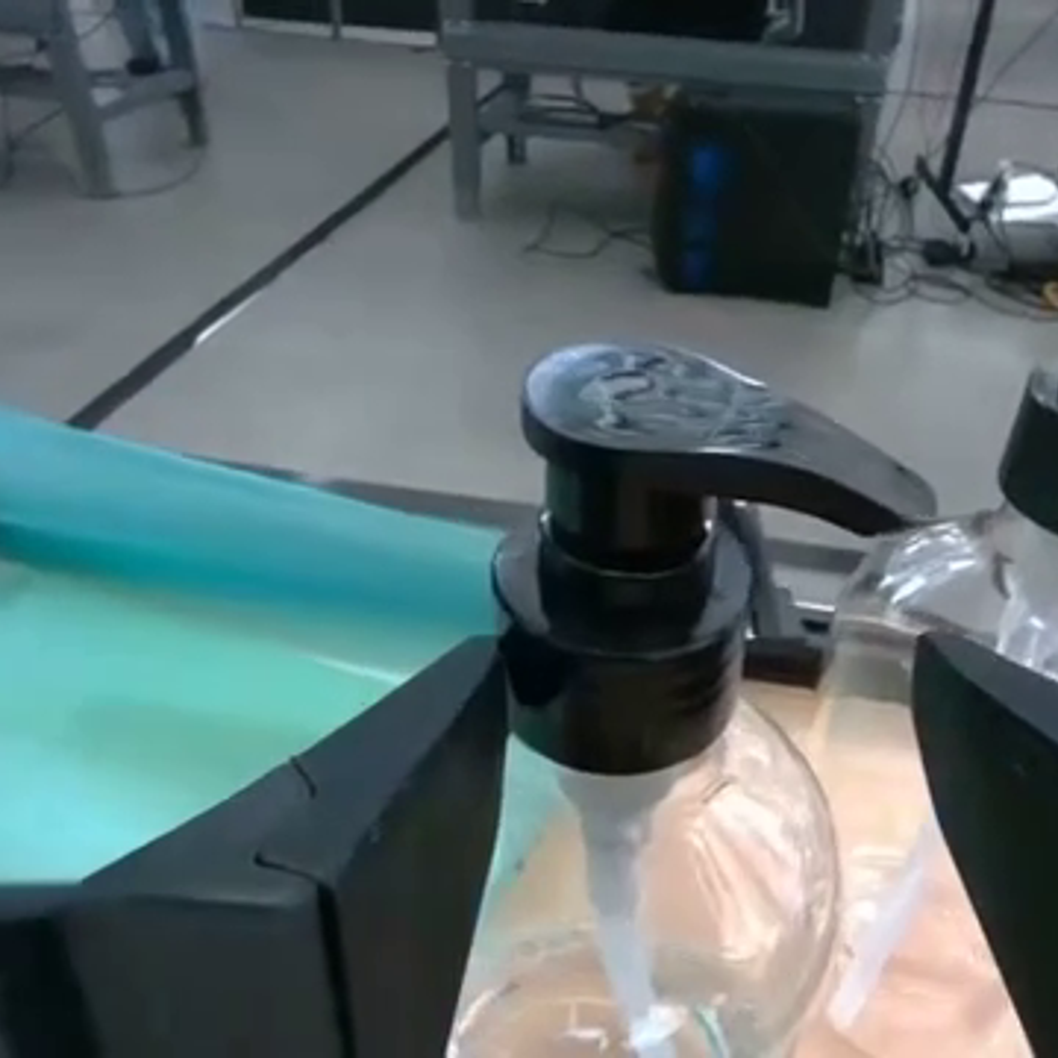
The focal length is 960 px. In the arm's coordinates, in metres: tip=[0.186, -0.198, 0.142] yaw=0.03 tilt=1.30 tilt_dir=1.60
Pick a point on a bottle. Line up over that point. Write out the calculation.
Bottle: pixel (656, 927)
Where the gripper would land: (734, 689)
Offset right in the picture: about -0.008 m
Offset up in the picture: about -0.009 m
Picture right, in the arm's axes = (cos(yaw), sin(yaw)) = (cos(0.03), sin(0.03)) = (1.000, 0.030)
Picture up, in the arm's axes = (-sin(yaw), cos(yaw)) = (-0.030, 1.000)
Move = offset right * picture right + offset up * picture up = -0.008 * (1.000, 0.030) + (-0.009) * (-0.030, 1.000) = (-0.008, -0.009) m
Target = tip + move = (0.186, -0.198) + (-0.008, -0.009) = (0.178, -0.207) m
Length of the move = sqrt((-0.008)^2 + (-0.009)^2) = 0.012 m
Lined up already (within 0.02 m)? 0.012 < 0.02, so yes
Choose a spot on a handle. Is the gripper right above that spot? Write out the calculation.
Handle: pixel (662, 436)
Where the gripper would land: (734, 689)
Offset right in the picture: about -0.008 m
Offset up in the picture: about 0.002 m
Picture right, in the arm's axes = (cos(yaw), sin(yaw)) = (cos(0.03), sin(0.03)) = (1.000, 0.030)
Picture up, in the arm's axes = (-sin(yaw), cos(yaw)) = (-0.030, 1.000)
Move = offset right * picture right + offset up * picture up = -0.008 * (1.000, 0.030) + 0.002 * (-0.030, 1.000) = (-0.008, 0.002) m
Target = tip + move = (0.186, -0.198) + (-0.008, 0.002) = (0.178, -0.196) m
Length of the move = sqrt((-0.008)^2 + 0.002^2) = 0.008 m
Lined up (within 0.02 m)? 0.008 < 0.02, so yes
